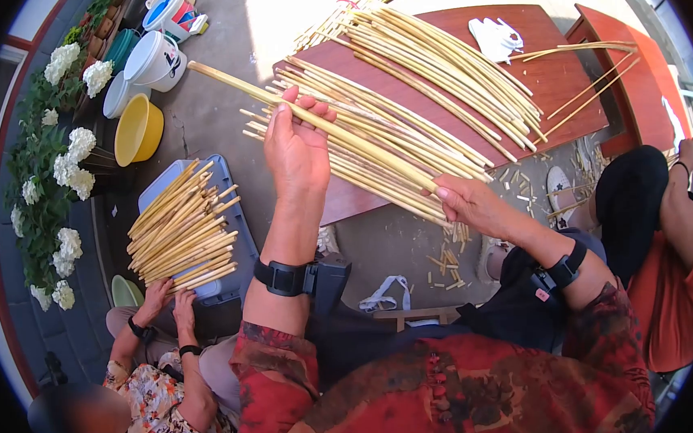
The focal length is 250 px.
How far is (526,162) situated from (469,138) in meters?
0.34

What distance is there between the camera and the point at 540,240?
0.23 meters

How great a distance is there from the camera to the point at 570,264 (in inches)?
8.20

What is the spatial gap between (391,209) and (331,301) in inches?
18.79

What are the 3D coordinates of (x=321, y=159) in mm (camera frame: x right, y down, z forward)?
(-27, -64, 270)

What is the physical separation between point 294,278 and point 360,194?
0.31 meters

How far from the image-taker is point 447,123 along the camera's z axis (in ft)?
1.57

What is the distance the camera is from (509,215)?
248mm

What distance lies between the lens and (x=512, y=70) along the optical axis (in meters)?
0.43

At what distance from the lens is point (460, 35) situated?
1.490ft

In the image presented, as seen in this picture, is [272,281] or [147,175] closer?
[272,281]

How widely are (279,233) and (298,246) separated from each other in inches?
0.97

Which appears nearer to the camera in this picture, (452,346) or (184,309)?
(452,346)

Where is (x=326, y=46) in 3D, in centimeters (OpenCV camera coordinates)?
(-5.2, -43.4, 52.7)

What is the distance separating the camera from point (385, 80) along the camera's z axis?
1.644 feet

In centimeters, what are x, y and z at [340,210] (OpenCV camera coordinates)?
(-1.3, -1.3, 54.2)

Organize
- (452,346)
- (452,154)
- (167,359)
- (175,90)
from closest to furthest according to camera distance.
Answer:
1. (452,346)
2. (452,154)
3. (167,359)
4. (175,90)

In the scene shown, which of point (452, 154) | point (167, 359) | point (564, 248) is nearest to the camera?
point (564, 248)

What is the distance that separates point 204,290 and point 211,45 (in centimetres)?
104.8

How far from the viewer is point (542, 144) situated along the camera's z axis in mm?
426

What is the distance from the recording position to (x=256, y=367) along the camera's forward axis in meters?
0.22

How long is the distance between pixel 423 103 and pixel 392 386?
52.2 centimetres

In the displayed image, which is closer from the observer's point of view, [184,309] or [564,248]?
[564,248]
